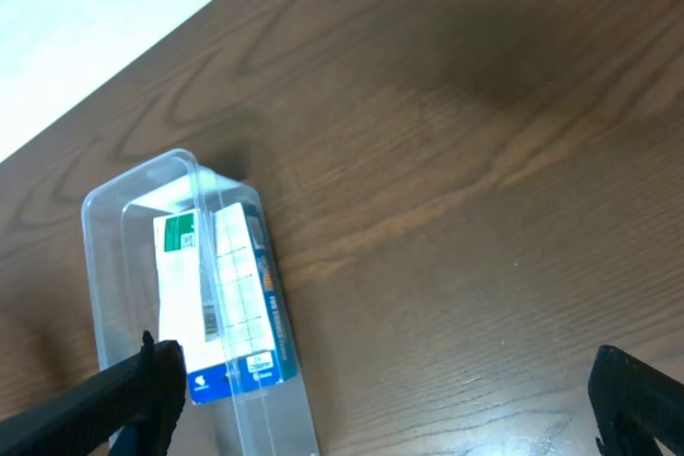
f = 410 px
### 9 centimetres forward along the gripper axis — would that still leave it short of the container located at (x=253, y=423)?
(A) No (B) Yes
(B)

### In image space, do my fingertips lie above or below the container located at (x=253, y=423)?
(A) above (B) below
(A)

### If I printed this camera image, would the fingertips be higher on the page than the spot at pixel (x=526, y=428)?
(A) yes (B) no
(A)

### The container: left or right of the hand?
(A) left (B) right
(A)

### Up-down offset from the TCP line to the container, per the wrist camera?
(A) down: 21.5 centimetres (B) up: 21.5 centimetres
(A)

